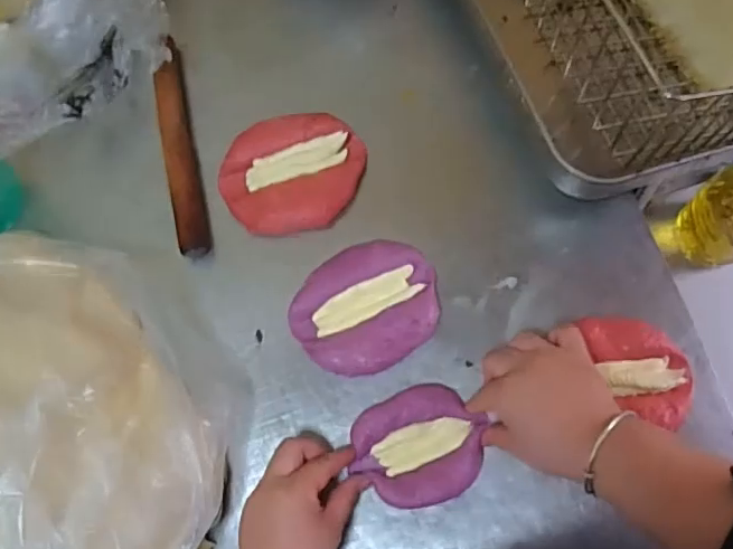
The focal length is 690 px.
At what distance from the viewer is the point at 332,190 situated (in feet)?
1.948

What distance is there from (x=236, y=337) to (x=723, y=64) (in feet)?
1.652

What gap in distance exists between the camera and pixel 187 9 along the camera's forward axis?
2.327ft

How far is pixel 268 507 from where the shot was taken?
465 millimetres

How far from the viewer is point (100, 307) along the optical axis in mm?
560

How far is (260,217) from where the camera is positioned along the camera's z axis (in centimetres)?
58.8

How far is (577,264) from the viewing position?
1.824 feet

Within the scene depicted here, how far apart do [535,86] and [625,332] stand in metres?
0.238

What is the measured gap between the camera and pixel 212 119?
659 millimetres

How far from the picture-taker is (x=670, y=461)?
365 mm

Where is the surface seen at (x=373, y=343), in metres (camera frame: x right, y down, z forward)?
(0.005, 0.054, 0.539)

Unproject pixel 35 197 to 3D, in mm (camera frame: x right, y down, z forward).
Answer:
(-355, -90, 675)

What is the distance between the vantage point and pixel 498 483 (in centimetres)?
51.4

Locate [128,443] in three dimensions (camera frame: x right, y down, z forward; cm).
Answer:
(-18.4, 12.4, 49.3)
